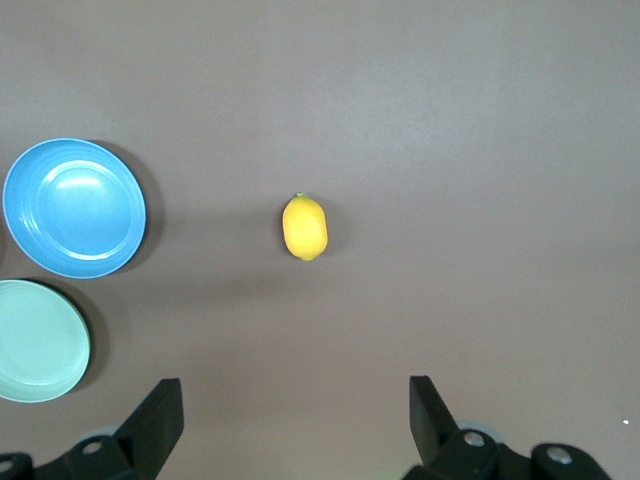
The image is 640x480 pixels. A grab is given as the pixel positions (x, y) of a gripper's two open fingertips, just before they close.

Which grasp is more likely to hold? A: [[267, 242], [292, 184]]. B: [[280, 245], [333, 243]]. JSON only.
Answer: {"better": "B", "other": "slips"}

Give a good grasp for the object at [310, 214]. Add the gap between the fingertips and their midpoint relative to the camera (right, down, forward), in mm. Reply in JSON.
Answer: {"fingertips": [[276, 228], [334, 228]], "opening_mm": 79, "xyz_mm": [-23, -19, 535]}

